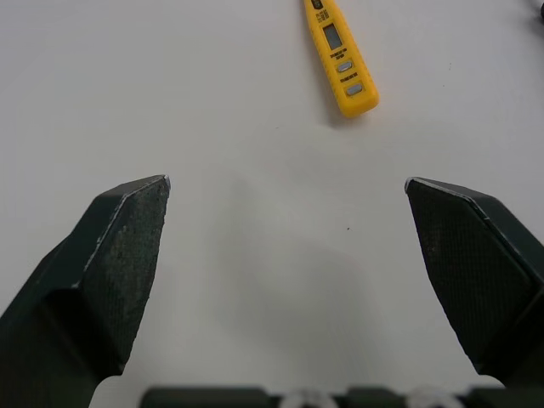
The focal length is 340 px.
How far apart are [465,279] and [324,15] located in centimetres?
15.0

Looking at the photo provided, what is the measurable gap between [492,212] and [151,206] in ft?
0.253

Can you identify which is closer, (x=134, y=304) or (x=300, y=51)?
(x=134, y=304)

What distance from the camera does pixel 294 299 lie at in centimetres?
11.5

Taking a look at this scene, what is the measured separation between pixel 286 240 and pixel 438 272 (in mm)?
59

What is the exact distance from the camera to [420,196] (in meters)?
0.091

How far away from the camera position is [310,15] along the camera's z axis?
0.172 metres

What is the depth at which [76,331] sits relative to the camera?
58mm

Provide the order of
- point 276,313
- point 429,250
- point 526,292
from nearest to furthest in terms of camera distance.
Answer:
point 526,292 → point 429,250 → point 276,313

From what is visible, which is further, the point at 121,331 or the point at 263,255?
the point at 263,255

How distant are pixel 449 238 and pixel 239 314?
7.2cm

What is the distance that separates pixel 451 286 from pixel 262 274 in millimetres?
65

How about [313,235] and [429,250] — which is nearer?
[429,250]

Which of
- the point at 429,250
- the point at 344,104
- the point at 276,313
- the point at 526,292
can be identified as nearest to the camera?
the point at 526,292

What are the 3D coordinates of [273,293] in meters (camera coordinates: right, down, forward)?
(0.000, 0.032, 0.118)

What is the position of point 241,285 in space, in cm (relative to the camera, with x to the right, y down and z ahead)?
(-1.1, 3.0, 12.1)

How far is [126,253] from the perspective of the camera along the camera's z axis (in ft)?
0.225

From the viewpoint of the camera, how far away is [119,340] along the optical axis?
6.5 centimetres

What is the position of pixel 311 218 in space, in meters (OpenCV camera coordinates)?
(0.015, 0.006, 0.131)

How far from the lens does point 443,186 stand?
81 millimetres

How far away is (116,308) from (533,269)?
7.6 cm

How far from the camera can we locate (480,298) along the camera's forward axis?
0.216 feet

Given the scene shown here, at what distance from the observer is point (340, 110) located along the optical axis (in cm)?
15.3
